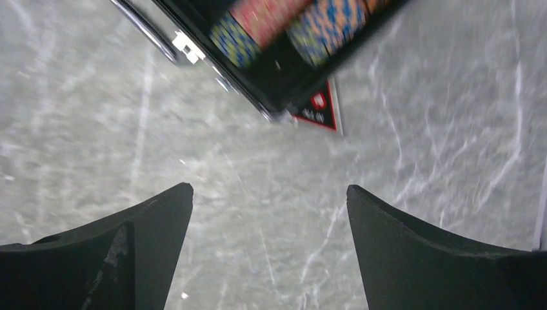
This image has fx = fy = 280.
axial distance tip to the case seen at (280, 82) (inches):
5.6
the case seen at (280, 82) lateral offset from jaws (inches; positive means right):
0.3
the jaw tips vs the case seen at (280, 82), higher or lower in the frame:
lower
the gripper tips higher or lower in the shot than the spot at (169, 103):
lower
